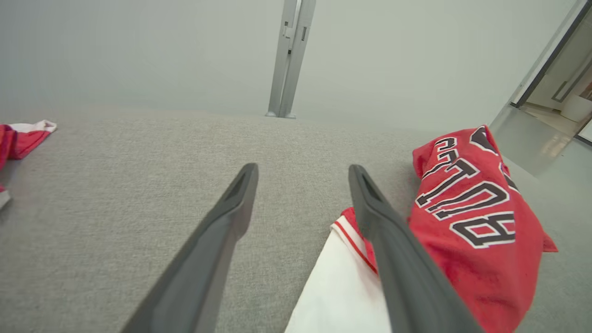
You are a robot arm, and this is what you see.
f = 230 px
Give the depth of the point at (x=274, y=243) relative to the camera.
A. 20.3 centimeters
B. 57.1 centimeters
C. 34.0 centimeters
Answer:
A
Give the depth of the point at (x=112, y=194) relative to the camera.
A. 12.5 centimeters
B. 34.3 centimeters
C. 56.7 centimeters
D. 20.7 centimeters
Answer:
D
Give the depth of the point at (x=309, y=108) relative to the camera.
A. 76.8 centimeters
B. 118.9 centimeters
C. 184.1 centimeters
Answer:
A
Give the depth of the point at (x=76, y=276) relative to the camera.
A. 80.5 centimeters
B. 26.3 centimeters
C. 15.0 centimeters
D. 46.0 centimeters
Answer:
C
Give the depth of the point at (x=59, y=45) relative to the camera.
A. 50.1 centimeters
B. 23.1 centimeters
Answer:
A
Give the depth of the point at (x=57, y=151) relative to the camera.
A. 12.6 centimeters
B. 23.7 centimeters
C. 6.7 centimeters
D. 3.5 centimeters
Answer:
B
